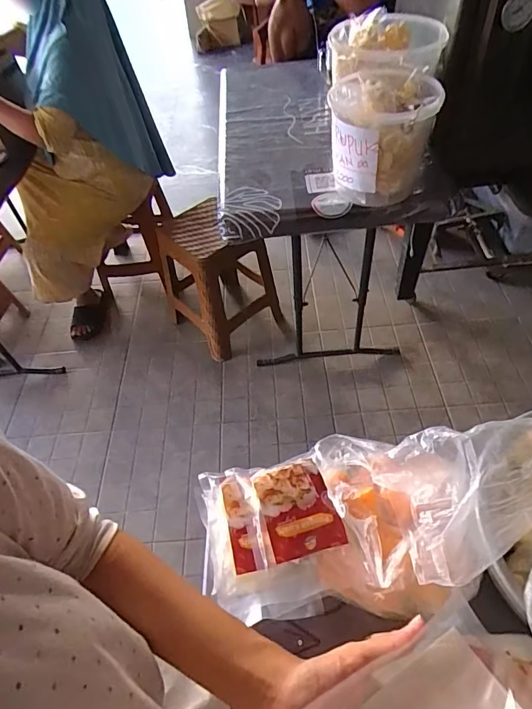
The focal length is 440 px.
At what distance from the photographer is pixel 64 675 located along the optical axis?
0.22 metres

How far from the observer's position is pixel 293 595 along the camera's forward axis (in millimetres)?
529

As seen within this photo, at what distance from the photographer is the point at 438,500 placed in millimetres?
494

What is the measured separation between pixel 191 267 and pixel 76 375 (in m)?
0.67

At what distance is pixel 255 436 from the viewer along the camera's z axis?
1536 mm

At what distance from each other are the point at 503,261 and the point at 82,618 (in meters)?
1.91

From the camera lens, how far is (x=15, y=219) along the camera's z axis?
2195 mm

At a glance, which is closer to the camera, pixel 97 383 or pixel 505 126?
pixel 505 126

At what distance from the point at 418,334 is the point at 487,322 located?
10.72 inches

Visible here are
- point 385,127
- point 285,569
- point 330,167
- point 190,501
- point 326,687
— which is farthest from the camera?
point 190,501

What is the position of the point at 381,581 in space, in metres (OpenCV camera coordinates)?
(0.134, 0.263, 0.516)

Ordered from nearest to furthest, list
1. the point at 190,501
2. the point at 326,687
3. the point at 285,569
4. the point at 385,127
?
the point at 326,687
the point at 285,569
the point at 385,127
the point at 190,501

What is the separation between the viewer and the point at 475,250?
177.0cm

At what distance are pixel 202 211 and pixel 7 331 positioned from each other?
1053mm

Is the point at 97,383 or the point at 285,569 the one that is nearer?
the point at 285,569

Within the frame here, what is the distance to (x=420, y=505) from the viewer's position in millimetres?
501

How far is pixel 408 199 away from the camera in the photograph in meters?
1.11

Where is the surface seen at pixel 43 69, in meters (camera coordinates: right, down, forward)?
(-0.610, -0.784, 1.219)

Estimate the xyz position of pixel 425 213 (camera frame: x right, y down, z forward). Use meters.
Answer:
(0.414, -0.366, 1.152)

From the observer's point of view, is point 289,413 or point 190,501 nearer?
point 190,501

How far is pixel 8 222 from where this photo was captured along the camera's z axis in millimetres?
2204

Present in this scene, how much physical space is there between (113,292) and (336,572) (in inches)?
70.99

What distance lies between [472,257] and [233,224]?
3.573 feet
